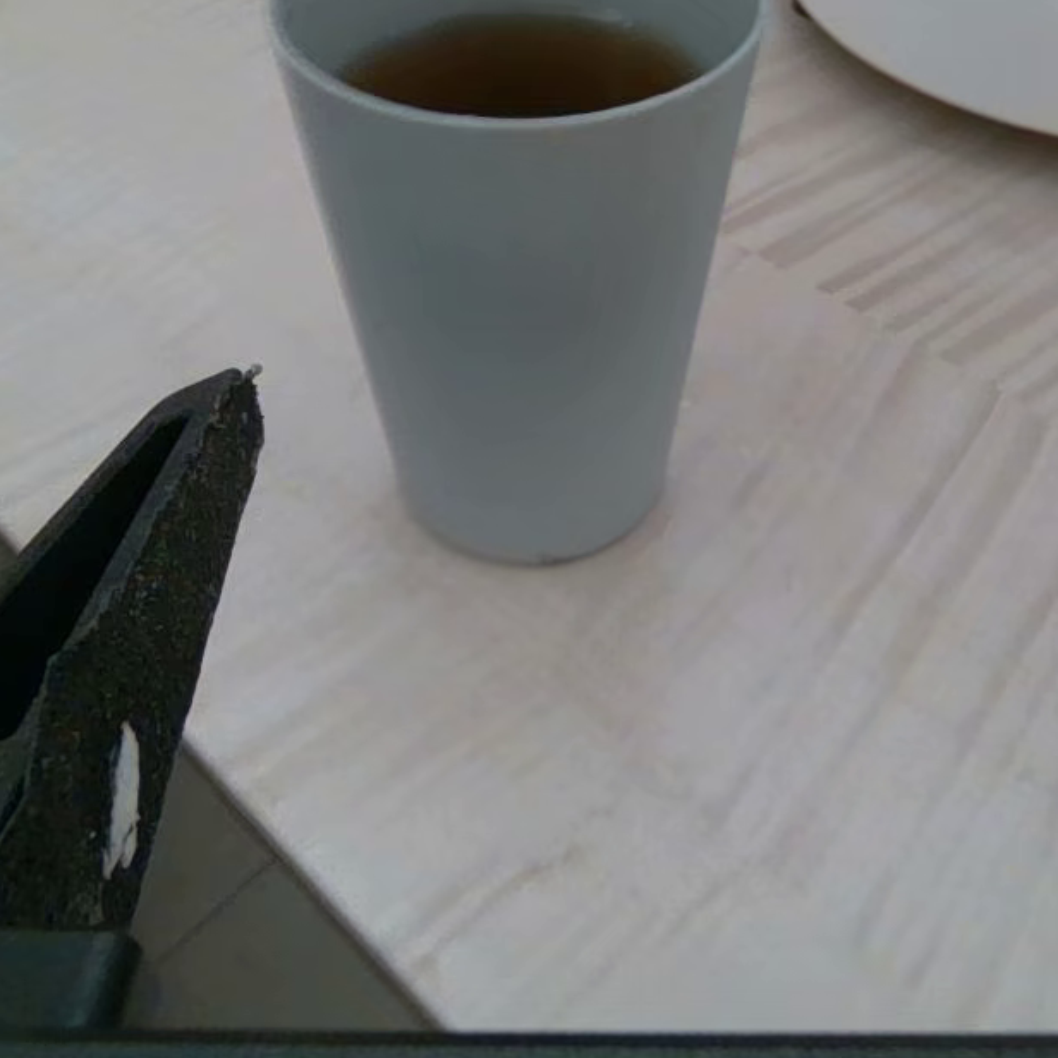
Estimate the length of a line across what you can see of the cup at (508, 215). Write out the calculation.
Actual size ≈ 7.0 cm
Edge pixels: (308, 172), (709, 260)
Size in the image = sqrt((709 - 308)^2 + (260 - 172)^2) = 411 px
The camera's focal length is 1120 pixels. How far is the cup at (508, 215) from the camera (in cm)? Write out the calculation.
Distance from the camera = focal length * actual size / size in the image = 1120 * 7.0 / 411 = 19.1 cm
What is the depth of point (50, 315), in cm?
30.0
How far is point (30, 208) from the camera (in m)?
0.331
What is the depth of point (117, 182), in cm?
33.9
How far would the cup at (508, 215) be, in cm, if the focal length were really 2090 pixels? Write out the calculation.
Distance from the camera = focal length * actual size / size in the image = 2090 * 7.0 / 411 = 35.6 cm
